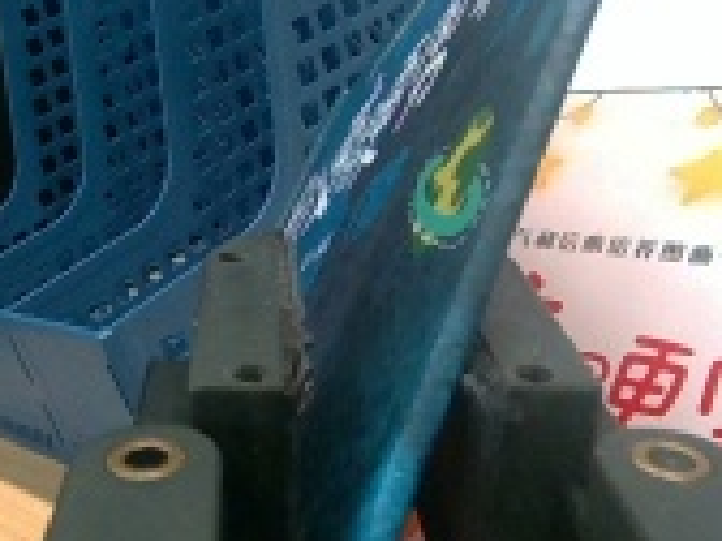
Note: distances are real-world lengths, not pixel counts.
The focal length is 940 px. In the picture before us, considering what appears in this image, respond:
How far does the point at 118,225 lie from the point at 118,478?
50.4cm

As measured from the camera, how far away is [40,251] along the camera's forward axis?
521 millimetres

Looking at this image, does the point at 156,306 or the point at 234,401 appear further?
the point at 156,306

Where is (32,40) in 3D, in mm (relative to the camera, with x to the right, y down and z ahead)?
(-217, -152, 596)

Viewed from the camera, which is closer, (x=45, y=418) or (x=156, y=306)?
(x=156, y=306)

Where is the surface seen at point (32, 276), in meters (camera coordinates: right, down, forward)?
(-0.188, 0.004, 0.519)

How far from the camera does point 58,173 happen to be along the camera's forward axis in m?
0.612

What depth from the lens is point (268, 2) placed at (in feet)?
1.369

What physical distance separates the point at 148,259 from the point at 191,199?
1.68 inches

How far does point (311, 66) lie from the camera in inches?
17.24

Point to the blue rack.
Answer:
[161, 109]

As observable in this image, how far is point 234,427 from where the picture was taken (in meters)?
0.079

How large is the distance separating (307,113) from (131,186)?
0.551ft

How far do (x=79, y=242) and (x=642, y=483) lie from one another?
50.4 cm

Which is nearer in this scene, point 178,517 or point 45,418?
point 178,517

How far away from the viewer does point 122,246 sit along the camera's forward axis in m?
0.463

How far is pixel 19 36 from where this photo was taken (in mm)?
590

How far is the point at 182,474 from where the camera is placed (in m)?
0.071
